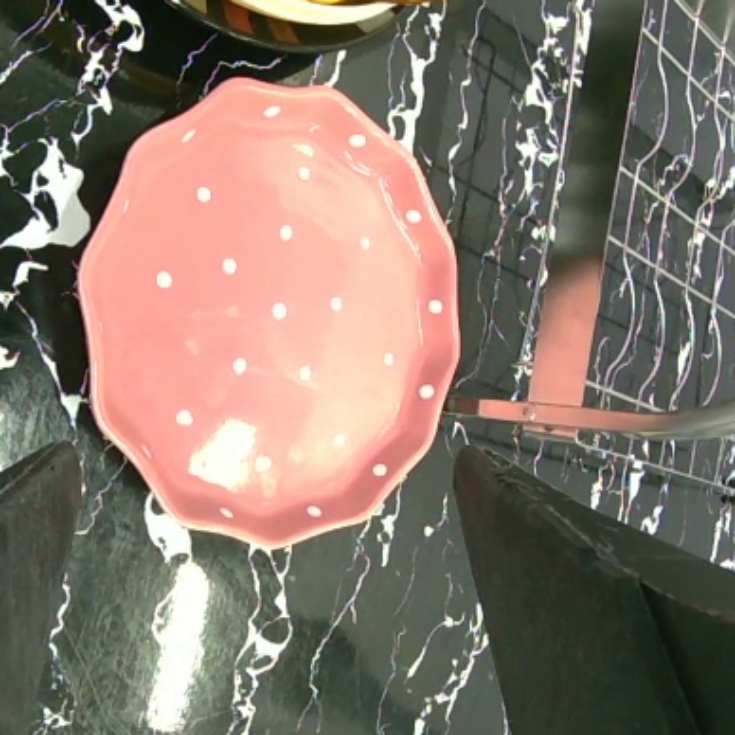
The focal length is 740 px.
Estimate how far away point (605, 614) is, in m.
0.082
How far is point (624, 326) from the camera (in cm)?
50.7
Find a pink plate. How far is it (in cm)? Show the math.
Position in the image: (268, 268)
Endpoints: (258, 83), (281, 544)
Apparent size = sqrt((281 - 258)^2 + (544 - 83)^2) = 462 px
Real size ≈ 19.1 cm
Depth = focal length * real size / apparent size = 740 * 19.1 / 462 = 30.6 cm
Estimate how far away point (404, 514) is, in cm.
39.1
